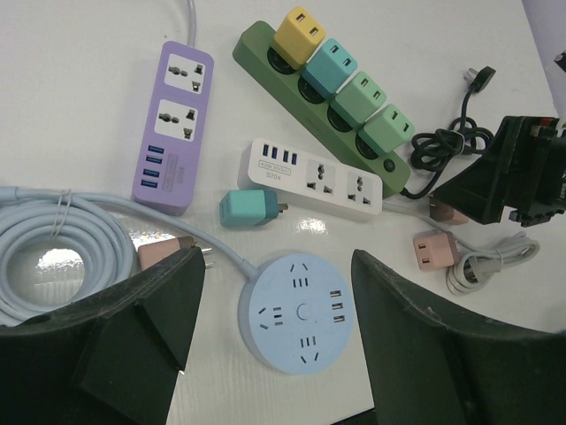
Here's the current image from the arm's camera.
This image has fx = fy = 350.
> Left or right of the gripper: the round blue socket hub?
right
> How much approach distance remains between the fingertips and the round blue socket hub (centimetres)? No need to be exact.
5 centimeters
